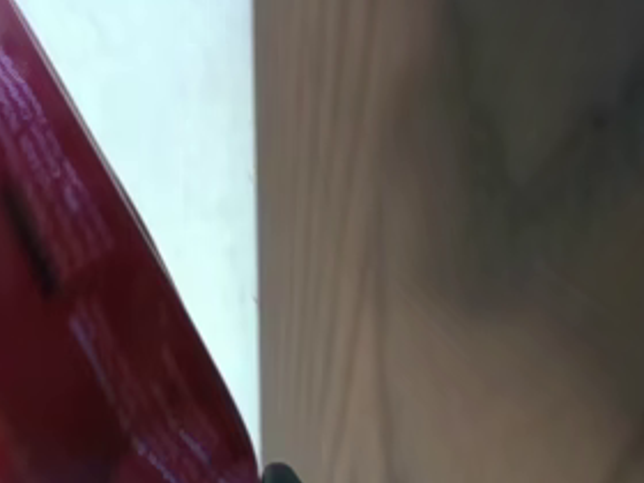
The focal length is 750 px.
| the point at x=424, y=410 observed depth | 18.7 cm |
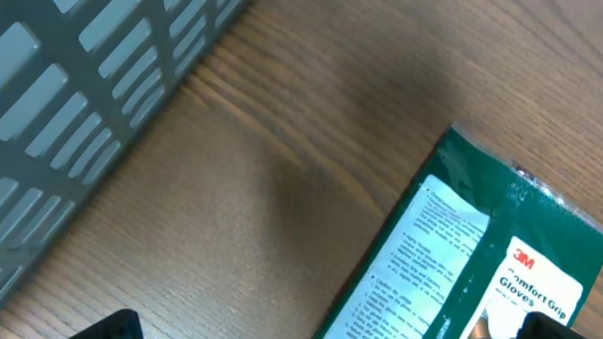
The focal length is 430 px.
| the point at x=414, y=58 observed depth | 31.5 cm |
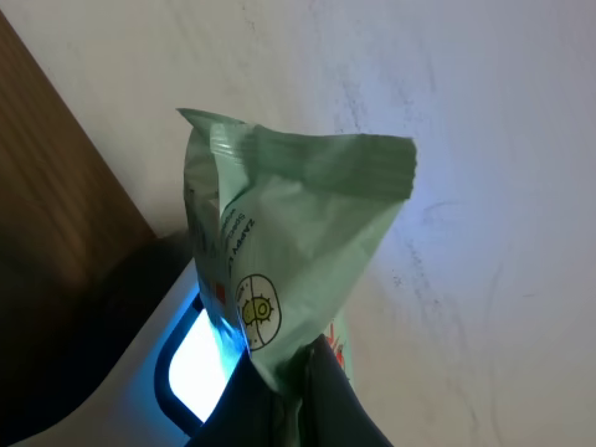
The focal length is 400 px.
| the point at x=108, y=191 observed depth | 22.8 cm |
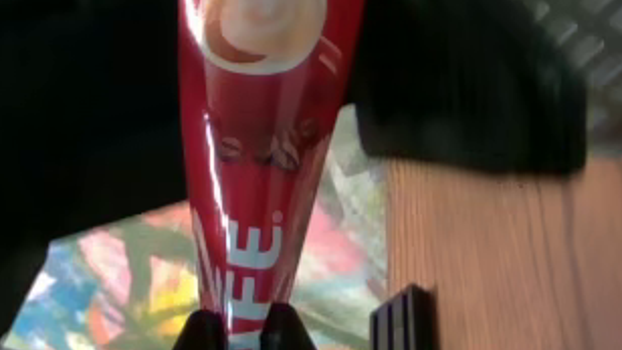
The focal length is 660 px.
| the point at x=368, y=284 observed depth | 114.2 cm |
